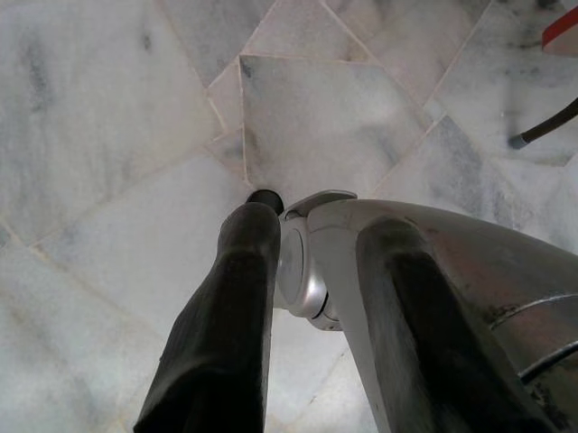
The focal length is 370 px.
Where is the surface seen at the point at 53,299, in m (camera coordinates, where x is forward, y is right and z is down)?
(0.586, -0.383, 0.135)

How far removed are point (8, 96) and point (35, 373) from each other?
1.441 ft

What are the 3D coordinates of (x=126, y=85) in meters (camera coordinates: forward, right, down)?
(0.594, -0.269, -0.211)

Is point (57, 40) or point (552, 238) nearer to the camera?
point (57, 40)

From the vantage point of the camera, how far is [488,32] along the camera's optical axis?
69.2cm

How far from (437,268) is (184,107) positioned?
60.2cm

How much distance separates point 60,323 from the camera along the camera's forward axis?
588mm

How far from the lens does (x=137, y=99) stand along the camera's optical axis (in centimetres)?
59.6

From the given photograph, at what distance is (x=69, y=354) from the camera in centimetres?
59.1

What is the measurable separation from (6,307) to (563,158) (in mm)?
1035

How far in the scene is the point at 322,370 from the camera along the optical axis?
2.132 feet

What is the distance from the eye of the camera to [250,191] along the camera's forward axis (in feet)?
2.047

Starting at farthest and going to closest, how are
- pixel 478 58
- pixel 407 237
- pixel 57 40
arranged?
pixel 478 58, pixel 57 40, pixel 407 237

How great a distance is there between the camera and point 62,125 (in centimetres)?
58.3

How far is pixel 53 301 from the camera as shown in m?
0.586

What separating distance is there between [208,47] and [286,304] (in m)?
0.486

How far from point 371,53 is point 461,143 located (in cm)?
23.7

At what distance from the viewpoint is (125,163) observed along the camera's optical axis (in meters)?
0.597

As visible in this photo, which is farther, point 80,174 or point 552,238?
point 552,238

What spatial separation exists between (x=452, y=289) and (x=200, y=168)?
22.88 inches

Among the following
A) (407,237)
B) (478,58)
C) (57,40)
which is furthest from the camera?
(478,58)

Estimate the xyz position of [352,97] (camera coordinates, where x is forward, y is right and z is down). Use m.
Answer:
(0.651, 0.107, -0.208)
